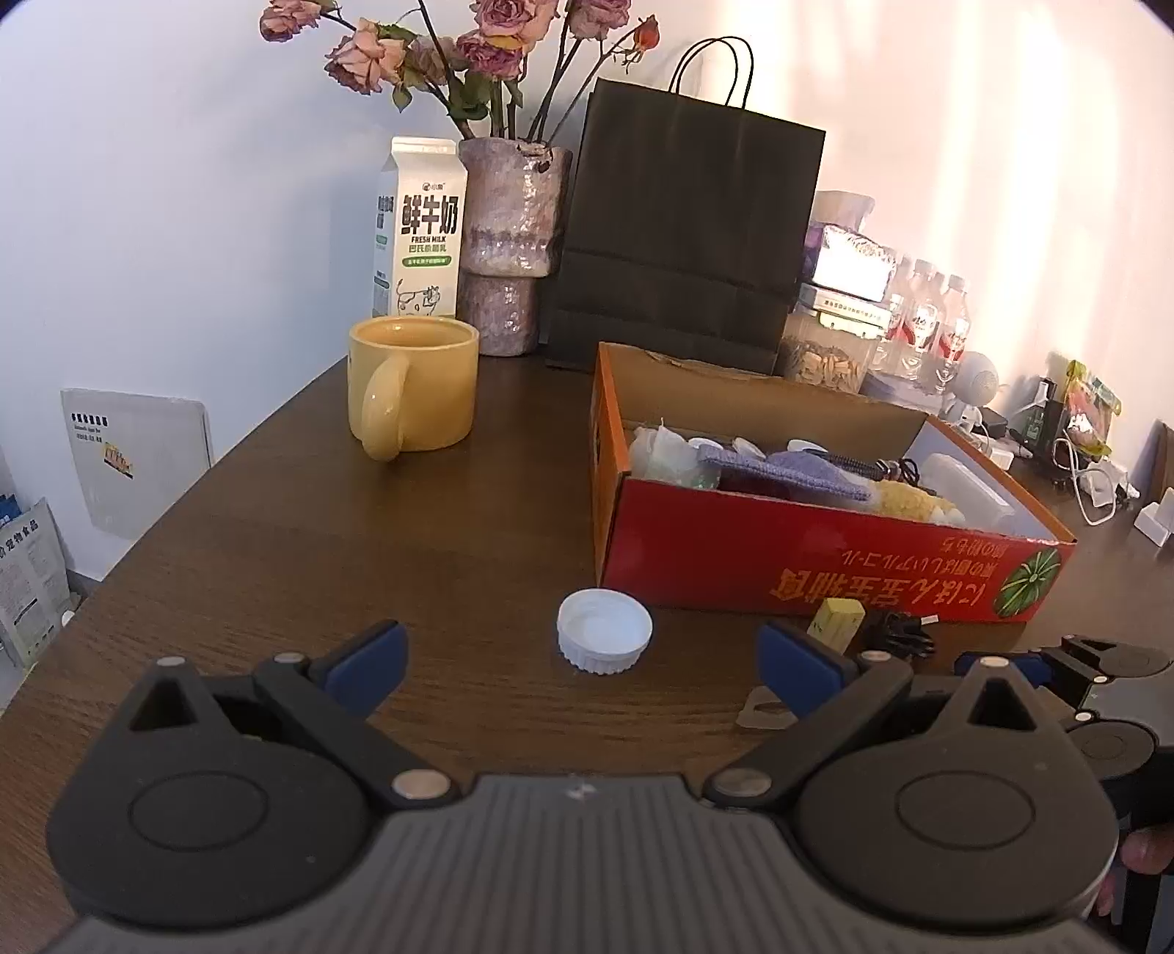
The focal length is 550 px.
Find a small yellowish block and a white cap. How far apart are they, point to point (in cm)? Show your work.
Small yellowish block: pixel (837, 621), depth ≈ 23.8 cm
White cap: pixel (605, 630), depth ≈ 23.0 cm
Gap in the image plane ≈ 11.3 cm
Depth gap = 23.8 - 23.0 = 0.8 cm
Straight-line distance = √(gap in the image plane² + depth gap²) = √(11.3² + 0.8²) = 11.3 cm
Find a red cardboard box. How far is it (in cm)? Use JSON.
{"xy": [670, 544], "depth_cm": 24.8}
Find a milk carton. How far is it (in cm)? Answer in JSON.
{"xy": [422, 180], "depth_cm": 44.7}
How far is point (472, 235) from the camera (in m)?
0.518
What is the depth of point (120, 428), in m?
0.748
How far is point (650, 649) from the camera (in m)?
0.245
